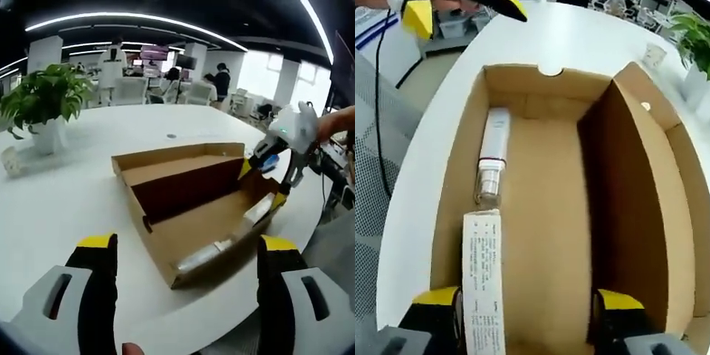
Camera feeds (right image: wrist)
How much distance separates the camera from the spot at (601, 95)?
About 22 cm from the camera.
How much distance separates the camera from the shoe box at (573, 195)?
About 21 cm from the camera.
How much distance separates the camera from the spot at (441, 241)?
About 11 cm from the camera.
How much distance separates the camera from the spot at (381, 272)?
About 15 cm from the camera.
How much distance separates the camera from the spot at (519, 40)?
About 42 cm from the camera.
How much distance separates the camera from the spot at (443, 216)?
About 12 cm from the camera.
